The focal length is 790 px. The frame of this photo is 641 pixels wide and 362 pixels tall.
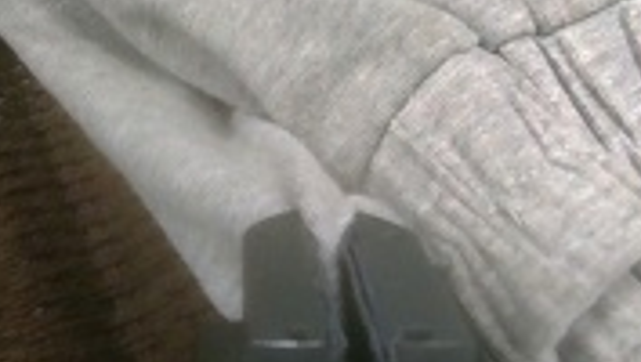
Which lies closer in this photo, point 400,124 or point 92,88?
point 400,124

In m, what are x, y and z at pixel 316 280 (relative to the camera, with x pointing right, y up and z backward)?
(-0.001, -0.011, -0.090)

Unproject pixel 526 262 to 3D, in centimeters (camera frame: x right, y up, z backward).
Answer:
(2.5, -1.0, -9.8)

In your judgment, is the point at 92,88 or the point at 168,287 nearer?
the point at 92,88

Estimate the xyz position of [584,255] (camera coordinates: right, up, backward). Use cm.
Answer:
(3.1, -0.9, -9.6)

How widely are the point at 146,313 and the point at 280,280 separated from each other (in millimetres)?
214

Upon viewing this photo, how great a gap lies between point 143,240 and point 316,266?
22.8 cm

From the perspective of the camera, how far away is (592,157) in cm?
10.3

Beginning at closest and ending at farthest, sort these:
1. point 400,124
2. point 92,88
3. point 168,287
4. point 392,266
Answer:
point 392,266
point 400,124
point 92,88
point 168,287

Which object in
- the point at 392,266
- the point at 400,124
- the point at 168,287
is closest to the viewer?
the point at 392,266

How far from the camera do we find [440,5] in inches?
4.79

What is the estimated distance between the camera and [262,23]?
133mm

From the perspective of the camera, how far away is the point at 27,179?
1.072 ft

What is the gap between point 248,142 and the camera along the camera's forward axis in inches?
5.27

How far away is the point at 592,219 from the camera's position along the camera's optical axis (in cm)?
9.8

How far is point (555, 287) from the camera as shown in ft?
0.32

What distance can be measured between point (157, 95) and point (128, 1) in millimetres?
18

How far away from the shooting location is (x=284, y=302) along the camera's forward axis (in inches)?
3.35

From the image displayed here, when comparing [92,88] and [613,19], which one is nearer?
[613,19]

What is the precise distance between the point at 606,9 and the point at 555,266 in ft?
0.13

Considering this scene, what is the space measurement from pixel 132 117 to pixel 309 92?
0.129 feet

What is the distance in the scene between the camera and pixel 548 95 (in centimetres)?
10.9
